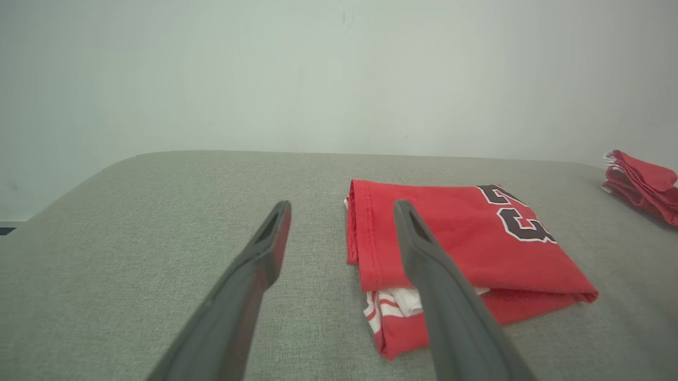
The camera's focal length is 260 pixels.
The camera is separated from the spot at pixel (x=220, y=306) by 6.4 centimetres.
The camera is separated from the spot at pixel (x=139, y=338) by 18.5 centimetres.
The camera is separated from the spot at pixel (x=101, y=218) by 29.2 centimetres.
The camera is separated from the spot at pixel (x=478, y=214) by 25.8 centimetres.
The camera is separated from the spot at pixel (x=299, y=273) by 23.7 centimetres.
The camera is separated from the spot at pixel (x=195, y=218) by 29.4 centimetres.
